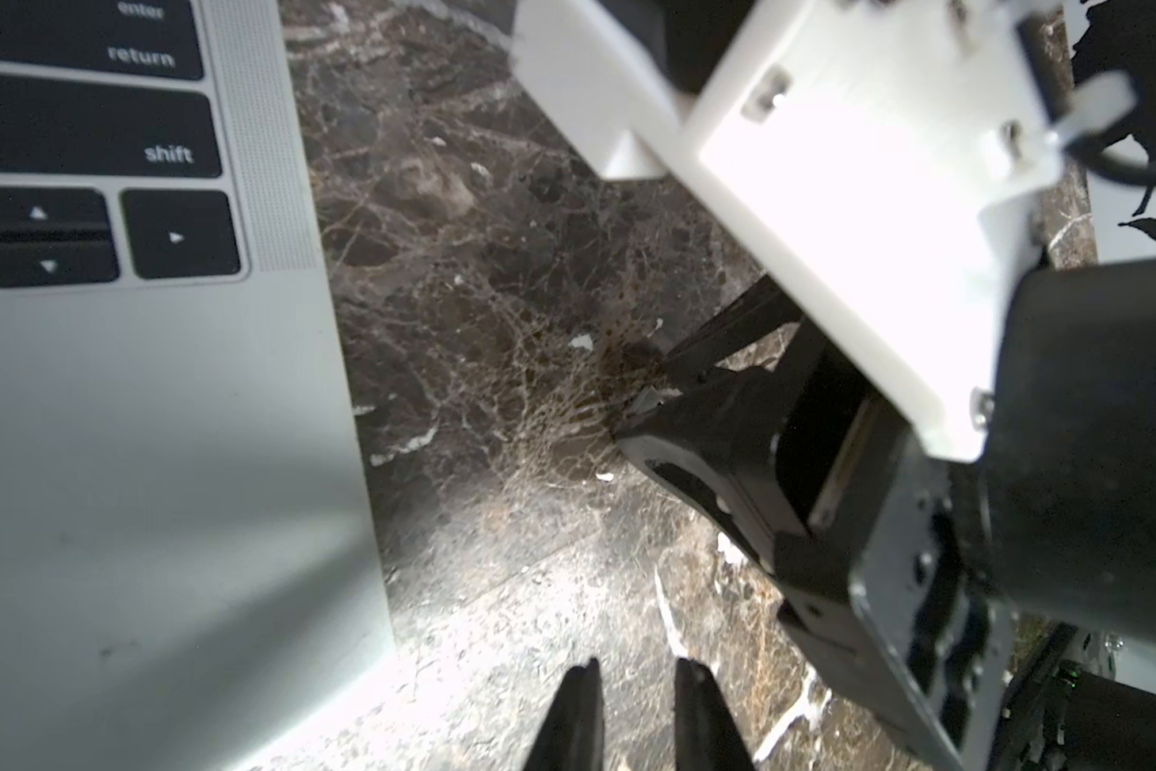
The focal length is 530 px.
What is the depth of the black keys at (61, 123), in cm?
9.1
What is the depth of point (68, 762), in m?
0.096
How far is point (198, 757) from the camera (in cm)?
10.7
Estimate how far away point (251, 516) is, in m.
0.112
